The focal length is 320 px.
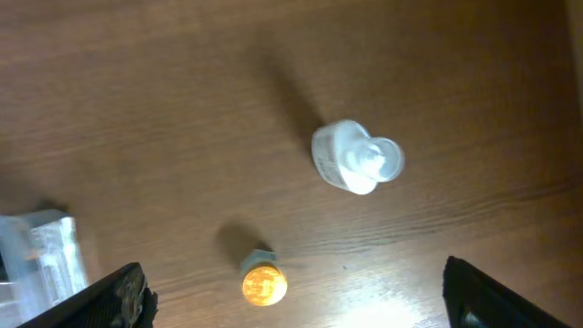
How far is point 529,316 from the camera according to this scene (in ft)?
0.205

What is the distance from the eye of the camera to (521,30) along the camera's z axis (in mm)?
381

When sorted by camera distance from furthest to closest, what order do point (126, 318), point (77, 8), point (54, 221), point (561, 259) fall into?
point (561, 259) → point (77, 8) → point (54, 221) → point (126, 318)

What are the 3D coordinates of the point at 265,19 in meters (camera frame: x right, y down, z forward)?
(-0.028, -0.155, 0.337)

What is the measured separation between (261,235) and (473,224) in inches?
9.90

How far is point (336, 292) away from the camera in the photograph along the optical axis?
358 millimetres

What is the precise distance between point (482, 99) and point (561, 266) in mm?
232

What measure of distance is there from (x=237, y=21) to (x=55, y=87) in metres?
0.196

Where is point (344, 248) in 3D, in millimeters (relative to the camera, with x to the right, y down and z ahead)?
(59, 95, 358)

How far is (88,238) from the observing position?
0.318 meters

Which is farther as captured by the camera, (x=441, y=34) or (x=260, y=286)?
(x=441, y=34)

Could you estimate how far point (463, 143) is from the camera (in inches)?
14.74

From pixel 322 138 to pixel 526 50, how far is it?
288 mm

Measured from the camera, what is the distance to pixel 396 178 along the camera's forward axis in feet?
1.195

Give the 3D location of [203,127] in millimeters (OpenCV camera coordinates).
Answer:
(-92, -38, 331)

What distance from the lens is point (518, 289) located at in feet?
1.287

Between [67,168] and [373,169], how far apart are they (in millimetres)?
298

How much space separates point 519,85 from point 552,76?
4.5 centimetres

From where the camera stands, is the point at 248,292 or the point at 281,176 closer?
the point at 248,292

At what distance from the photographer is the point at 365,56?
0.354 m

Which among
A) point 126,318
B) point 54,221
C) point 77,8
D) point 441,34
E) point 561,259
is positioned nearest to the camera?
point 126,318

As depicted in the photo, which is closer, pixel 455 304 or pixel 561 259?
pixel 455 304

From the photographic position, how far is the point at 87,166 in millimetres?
315
